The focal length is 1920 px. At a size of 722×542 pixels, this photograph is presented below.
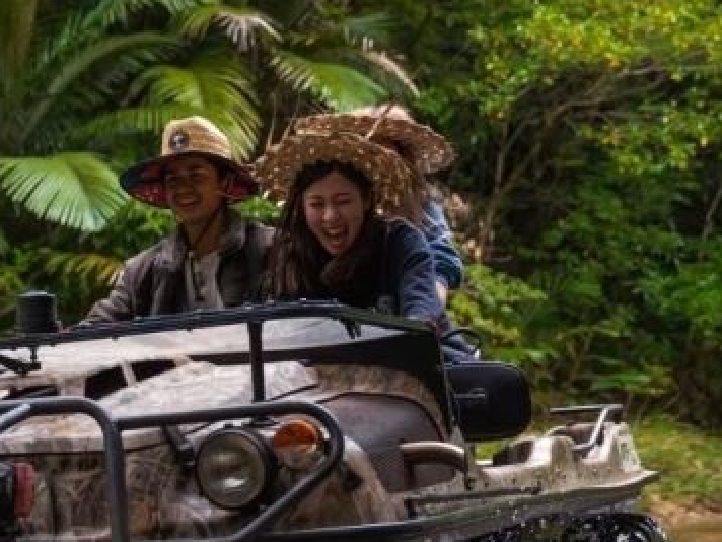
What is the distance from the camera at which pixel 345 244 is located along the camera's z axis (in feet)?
18.7

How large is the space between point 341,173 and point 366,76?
383 inches

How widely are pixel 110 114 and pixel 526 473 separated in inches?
364

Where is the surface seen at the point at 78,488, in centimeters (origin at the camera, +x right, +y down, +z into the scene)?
(-62, 47, 413)

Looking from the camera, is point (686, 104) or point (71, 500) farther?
point (686, 104)

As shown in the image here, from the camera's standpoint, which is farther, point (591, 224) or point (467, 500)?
point (591, 224)

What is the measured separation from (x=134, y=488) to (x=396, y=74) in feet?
37.4

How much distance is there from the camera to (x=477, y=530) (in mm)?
4816

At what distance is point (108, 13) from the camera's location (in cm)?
1481

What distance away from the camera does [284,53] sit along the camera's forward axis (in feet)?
48.8

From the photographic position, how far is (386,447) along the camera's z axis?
4.58 meters

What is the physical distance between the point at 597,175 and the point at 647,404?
7.35ft

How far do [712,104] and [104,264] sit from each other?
18.9 feet

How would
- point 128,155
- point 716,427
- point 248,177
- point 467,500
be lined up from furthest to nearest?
point 716,427
point 128,155
point 248,177
point 467,500

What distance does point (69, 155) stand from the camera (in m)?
13.4

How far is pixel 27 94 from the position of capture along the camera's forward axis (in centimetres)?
1468

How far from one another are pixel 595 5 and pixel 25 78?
452cm

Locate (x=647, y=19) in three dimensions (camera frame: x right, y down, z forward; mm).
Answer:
(2222, -1946, 15214)

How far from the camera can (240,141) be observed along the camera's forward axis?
13638mm

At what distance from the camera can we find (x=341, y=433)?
3.95 m

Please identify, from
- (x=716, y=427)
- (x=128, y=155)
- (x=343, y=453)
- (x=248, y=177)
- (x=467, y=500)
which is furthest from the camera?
(x=716, y=427)

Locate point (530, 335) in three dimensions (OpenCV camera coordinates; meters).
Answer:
(1.46, 0.56, 16.67)

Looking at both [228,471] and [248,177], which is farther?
[248,177]
